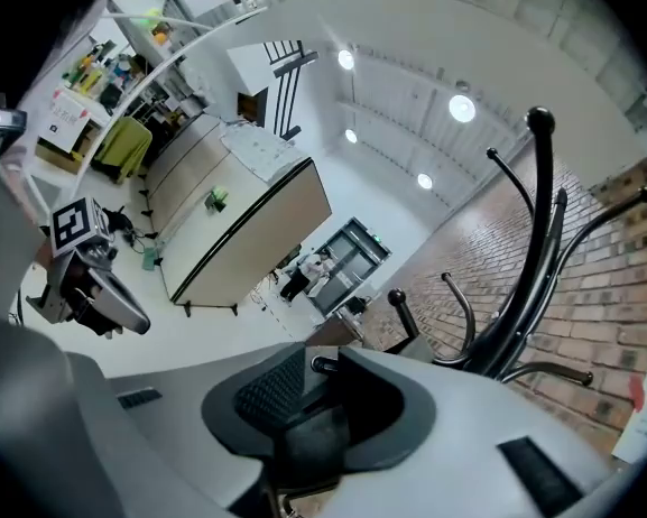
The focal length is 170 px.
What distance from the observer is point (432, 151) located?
3.676 metres

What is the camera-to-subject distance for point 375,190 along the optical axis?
521.4cm

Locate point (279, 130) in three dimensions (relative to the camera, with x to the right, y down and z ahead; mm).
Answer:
(-1046, -3065, 3429)

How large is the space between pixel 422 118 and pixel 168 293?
5.817 m

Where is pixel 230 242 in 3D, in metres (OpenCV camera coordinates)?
(-0.751, -0.133, 1.269)

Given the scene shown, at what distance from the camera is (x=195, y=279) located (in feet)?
4.123

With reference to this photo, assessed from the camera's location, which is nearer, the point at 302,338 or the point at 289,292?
the point at 302,338

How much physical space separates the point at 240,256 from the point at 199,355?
37.39 inches

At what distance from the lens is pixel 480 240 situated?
125.8 cm

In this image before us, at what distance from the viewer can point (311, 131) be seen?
15.250ft

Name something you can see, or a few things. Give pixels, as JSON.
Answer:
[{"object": "zipper", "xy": [321, 364]}]

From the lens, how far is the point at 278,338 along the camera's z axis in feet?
7.735

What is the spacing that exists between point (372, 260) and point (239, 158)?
4.363 metres

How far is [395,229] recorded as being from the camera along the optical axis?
4900 millimetres

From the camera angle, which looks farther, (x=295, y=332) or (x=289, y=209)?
(x=295, y=332)

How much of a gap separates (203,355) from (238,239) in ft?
3.460

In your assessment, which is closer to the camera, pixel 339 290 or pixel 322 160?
pixel 339 290

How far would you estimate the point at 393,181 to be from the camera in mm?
5158
